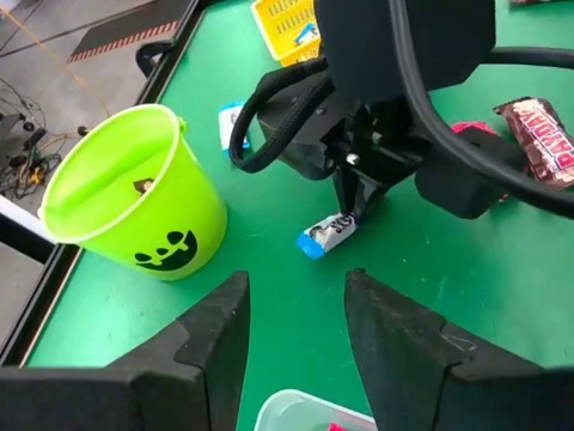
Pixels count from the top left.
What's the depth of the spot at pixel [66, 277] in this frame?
In this image, the depth of the spot at pixel [66, 277] is roughly 446 millimeters.
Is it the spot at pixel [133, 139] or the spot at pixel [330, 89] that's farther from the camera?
In terms of distance to the camera, between the spot at pixel [133, 139] and the spot at pixel [330, 89] the larger belongs to the spot at pixel [133, 139].
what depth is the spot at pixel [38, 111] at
The range from the camera to the spot at pixel [38, 111] is 3115 millimeters.
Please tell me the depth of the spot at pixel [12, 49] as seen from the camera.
The spot at pixel [12, 49] has a depth from the camera of 4323 millimeters.
